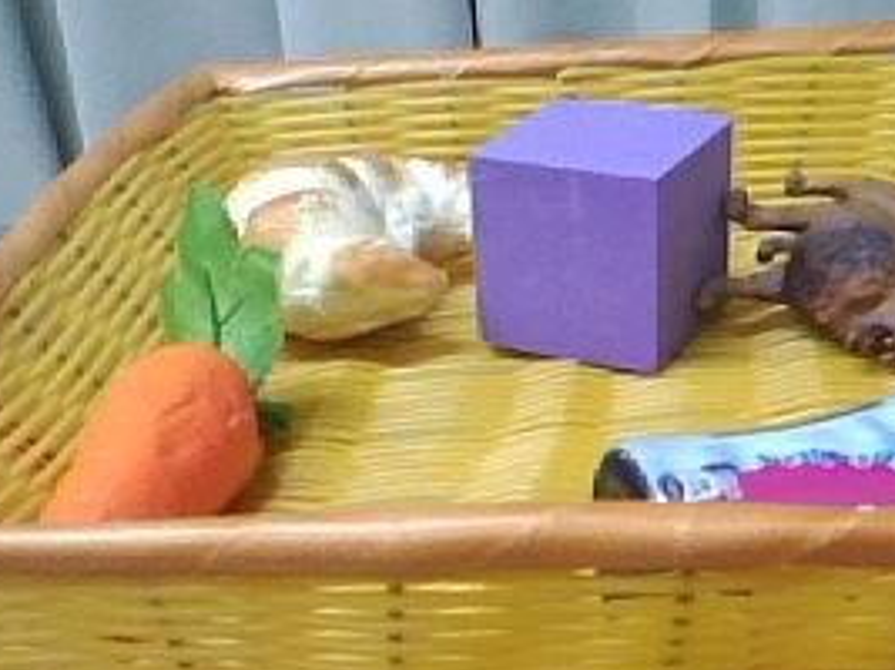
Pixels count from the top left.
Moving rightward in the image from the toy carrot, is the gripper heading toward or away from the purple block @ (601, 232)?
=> toward
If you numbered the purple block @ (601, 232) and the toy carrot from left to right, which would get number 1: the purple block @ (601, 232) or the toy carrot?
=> the toy carrot
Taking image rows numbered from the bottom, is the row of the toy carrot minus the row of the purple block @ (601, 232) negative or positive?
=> negative
